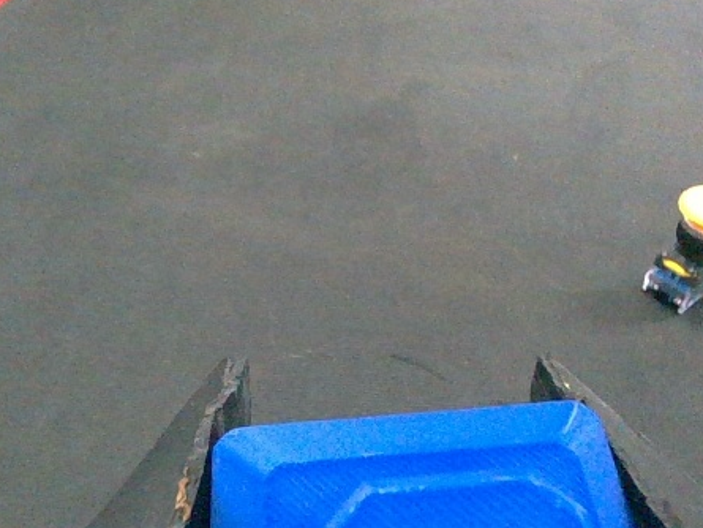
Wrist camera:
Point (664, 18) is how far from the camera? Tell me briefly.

Depth: 79.7 centimetres.

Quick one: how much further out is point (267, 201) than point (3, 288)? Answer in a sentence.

Point (267, 201) is farther by 7.0 centimetres.

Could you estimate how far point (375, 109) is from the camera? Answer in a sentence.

The camera is 63.3 centimetres from point (375, 109).

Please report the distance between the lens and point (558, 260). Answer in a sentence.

I'd estimate 46.8 centimetres.

